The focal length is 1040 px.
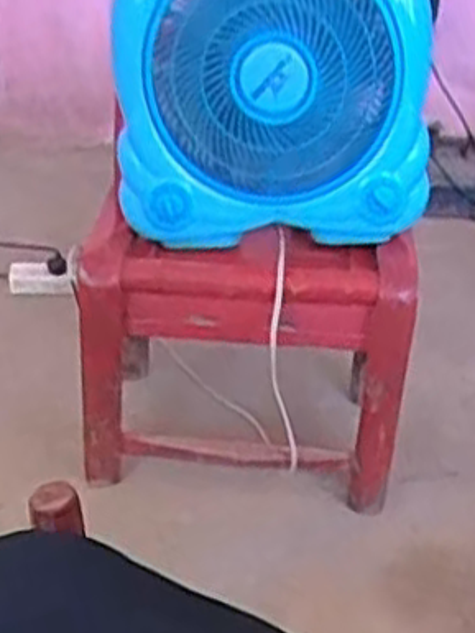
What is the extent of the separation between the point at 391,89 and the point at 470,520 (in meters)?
0.530

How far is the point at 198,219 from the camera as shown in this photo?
1.221m

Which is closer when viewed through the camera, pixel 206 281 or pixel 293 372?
pixel 206 281

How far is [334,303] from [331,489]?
0.822 ft

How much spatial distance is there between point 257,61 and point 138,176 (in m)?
0.213

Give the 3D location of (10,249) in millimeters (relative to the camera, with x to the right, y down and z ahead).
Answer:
(-384, -111, 1811)

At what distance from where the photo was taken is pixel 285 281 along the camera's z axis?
117.7cm

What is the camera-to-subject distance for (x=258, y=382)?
1410 mm

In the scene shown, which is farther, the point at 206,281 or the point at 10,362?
the point at 10,362

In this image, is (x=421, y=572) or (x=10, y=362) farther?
(x=10, y=362)

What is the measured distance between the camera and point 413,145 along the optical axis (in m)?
1.198

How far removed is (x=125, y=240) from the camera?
4.083 ft

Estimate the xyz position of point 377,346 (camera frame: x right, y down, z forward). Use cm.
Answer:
(16.0, 3.4, 118.5)

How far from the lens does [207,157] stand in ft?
4.002

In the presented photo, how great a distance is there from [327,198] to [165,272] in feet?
0.674

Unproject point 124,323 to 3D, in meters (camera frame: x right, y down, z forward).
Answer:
(-0.133, 0.009, 1.236)

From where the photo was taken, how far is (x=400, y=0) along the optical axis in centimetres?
119.1

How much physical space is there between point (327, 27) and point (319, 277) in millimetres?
267

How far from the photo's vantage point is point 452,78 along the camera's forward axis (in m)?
2.223

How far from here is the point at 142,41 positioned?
1222 mm

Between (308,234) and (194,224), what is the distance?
0.436 feet
